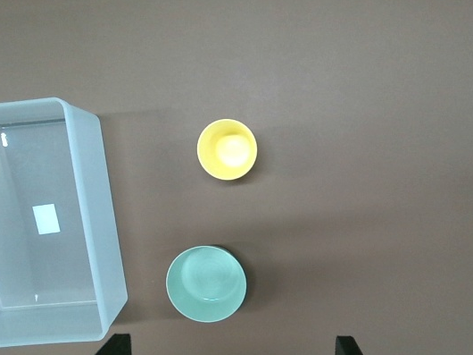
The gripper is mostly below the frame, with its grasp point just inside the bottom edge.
Prompt: In this wrist-cam shot, is the bowl at (205, 275) on the left or the right side of the fingers? Reply in plain English.
Response: To grasp the bowl at (205, 275), the jaws have to slide left.

Prompt: If the hand keeps moving straight where it points, how far until the fingertips are level with the bowl at (205, 275)? Reply in plain English.
Response: Only counting the approach direction, the bowl at (205, 275) is forward of the fingertip plane by 391 millimetres.

